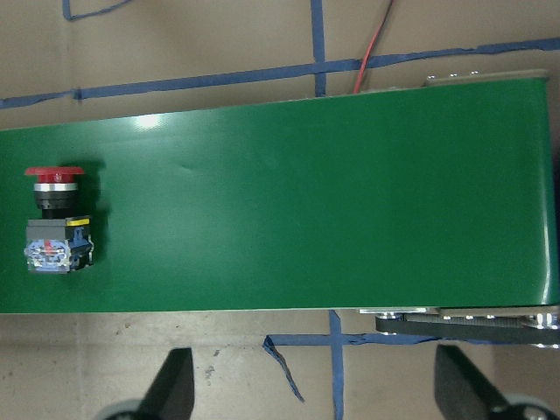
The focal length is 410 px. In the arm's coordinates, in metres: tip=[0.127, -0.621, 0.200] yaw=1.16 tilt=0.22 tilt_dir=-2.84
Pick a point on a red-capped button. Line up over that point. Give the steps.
Red-capped button: at (47, 174)
Going straight down, the gripper lands at: (327, 303)
Offset right in the image ~ -0.204 m
Offset up in the image ~ 0.099 m
Image right, in the arm's axes = (cos(yaw), sin(yaw)) = (cos(1.16), sin(1.16)) = (0.399, 0.917)
Image up, in the arm's axes = (-sin(yaw), cos(yaw)) = (-0.917, 0.399)
Move = offset right * image right + offset up * image up = -0.204 * (0.399, 0.917) + 0.099 * (-0.917, 0.399) = (-0.172, -0.148) m
New position = tip + move = (0.127, -0.621) + (-0.172, -0.148) = (-0.045, -0.769) m
Distance to move = sqrt((-0.172)**2 + (-0.148)**2) = 0.227 m
Lined up before moving (within 0.02 m)? 0.227 >= 0.02, so no
